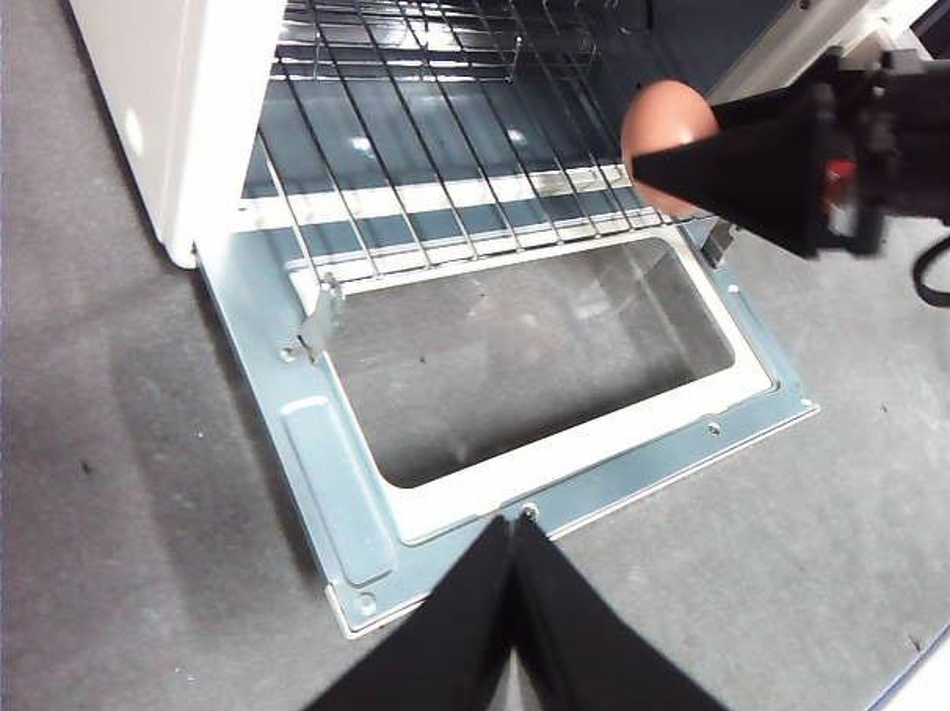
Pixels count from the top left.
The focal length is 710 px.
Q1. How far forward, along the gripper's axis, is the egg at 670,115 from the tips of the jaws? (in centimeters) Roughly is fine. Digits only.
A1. 24

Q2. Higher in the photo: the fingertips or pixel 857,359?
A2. pixel 857,359

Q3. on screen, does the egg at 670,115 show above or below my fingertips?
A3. above

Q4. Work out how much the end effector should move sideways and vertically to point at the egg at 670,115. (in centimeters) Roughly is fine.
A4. right by 7, up by 6

